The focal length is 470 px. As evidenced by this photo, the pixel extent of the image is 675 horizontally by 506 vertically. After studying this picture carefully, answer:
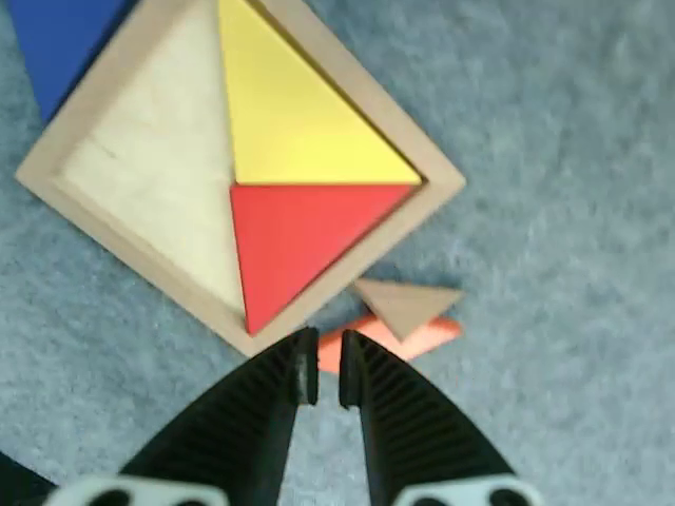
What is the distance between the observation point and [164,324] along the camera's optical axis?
8.44 inches

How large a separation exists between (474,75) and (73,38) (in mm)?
136

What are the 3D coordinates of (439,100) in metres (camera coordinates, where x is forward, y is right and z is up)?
(0.170, 0.032, 0.054)

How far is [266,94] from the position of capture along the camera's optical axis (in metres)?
0.162

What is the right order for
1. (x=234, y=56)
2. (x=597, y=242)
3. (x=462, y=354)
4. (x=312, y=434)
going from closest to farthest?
(x=234, y=56) < (x=597, y=242) < (x=462, y=354) < (x=312, y=434)

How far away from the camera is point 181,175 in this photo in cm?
18.2

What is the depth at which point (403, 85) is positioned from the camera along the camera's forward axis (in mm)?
168

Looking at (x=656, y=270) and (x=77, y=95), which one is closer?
(x=77, y=95)

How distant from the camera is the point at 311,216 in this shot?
18.1cm

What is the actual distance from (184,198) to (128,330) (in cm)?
7.3

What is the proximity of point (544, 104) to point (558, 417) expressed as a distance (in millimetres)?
149

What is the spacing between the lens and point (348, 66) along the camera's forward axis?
15.8 centimetres

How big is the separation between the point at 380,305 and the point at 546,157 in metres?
0.084

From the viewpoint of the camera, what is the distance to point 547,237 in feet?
0.626

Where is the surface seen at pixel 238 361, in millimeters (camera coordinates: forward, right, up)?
(222, -52, -50)

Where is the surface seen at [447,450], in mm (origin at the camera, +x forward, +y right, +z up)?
(84, 17, -35)

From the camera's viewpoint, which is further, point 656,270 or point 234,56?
point 656,270

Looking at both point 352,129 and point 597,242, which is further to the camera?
point 597,242

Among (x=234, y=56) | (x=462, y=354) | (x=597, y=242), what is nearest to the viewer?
(x=234, y=56)

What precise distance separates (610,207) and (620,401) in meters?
0.100

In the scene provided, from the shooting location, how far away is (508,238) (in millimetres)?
191

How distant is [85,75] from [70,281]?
91 mm

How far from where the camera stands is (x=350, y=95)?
0.533 feet
